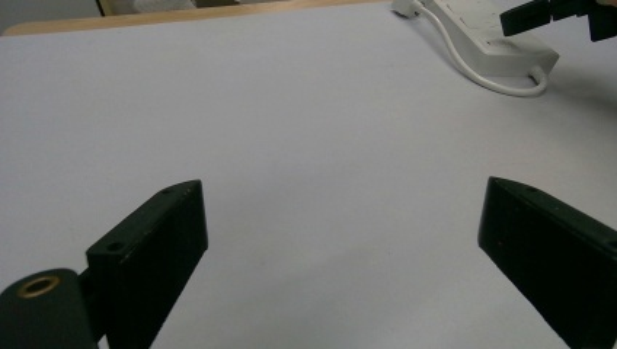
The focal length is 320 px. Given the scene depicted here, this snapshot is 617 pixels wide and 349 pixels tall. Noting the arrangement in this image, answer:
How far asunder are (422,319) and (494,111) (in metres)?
0.221

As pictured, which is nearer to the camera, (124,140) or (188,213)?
(188,213)

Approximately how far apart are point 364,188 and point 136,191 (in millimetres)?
149

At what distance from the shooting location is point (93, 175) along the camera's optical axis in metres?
0.207

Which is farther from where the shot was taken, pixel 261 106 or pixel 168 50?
pixel 168 50

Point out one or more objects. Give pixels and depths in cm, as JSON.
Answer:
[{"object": "strip", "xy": [480, 39], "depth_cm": 34.1}]

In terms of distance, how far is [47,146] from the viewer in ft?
0.730

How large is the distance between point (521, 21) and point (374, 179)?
243 mm

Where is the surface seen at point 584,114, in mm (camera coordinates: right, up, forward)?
(263, 58, 299)

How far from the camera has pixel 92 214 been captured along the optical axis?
0.186 metres

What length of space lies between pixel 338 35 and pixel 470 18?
0.165 m

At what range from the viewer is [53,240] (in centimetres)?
17.3

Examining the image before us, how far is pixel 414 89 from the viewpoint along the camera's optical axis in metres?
0.309

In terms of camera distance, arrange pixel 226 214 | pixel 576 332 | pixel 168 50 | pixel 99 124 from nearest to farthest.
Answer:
pixel 576 332 < pixel 226 214 < pixel 99 124 < pixel 168 50

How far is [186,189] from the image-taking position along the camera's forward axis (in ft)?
0.277

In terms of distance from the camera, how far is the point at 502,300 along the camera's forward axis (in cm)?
16.6

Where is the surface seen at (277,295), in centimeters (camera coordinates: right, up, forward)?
(-1.6, -6.2, 16.0)

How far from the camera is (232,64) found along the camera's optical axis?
317mm
